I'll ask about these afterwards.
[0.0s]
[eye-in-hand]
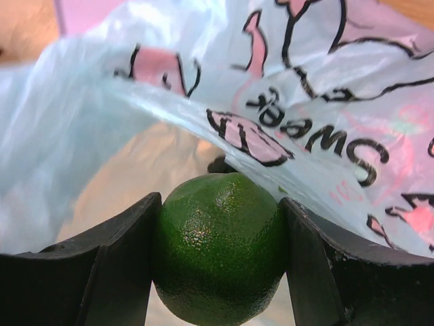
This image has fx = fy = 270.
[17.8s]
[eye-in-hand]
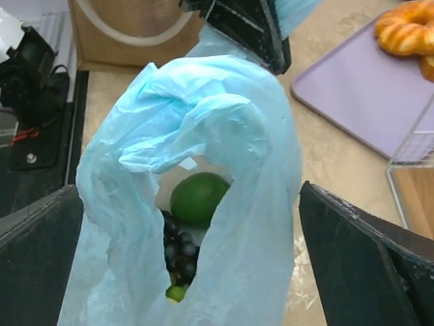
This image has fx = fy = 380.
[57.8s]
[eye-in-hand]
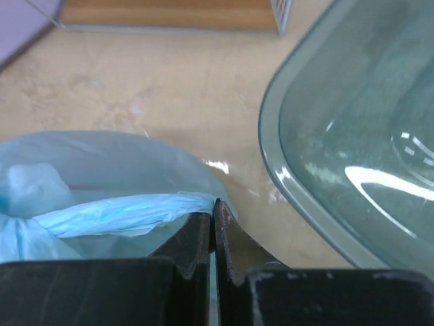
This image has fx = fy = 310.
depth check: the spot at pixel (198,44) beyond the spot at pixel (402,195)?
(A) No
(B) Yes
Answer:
(B) Yes
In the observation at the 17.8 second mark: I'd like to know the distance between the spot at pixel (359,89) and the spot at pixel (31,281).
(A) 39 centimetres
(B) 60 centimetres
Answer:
(B) 60 centimetres
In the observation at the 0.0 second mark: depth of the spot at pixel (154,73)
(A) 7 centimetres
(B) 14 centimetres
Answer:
(B) 14 centimetres
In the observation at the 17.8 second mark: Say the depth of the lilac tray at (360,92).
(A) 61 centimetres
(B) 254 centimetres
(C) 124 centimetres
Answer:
(A) 61 centimetres
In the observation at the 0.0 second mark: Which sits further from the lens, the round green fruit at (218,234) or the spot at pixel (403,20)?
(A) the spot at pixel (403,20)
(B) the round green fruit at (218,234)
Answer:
(A) the spot at pixel (403,20)
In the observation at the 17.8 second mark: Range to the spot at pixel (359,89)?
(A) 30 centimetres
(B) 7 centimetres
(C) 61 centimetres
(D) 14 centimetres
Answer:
(C) 61 centimetres
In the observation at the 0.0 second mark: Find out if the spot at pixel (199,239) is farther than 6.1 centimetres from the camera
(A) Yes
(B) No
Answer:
(A) Yes
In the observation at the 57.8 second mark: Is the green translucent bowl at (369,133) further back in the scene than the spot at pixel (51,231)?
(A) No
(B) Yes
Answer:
(B) Yes
